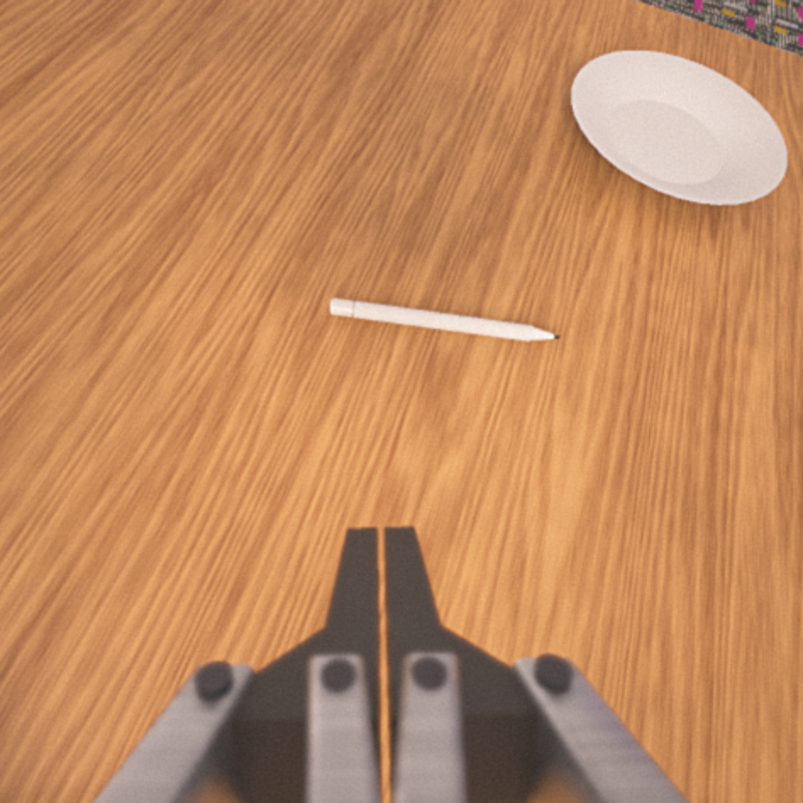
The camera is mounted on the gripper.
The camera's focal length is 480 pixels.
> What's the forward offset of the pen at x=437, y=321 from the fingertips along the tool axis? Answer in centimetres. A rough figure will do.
16 cm.
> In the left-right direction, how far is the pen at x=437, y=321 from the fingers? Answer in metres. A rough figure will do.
0.03 m right, approximately.
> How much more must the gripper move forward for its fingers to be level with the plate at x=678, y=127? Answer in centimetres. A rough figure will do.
29 cm along the approach axis.
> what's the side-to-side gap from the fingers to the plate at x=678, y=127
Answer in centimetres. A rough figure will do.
Approximately 20 cm right.
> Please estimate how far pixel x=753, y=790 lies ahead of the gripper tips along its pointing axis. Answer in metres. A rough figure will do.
Something like 0.04 m.
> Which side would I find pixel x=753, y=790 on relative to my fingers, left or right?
Pretty sure it's right.
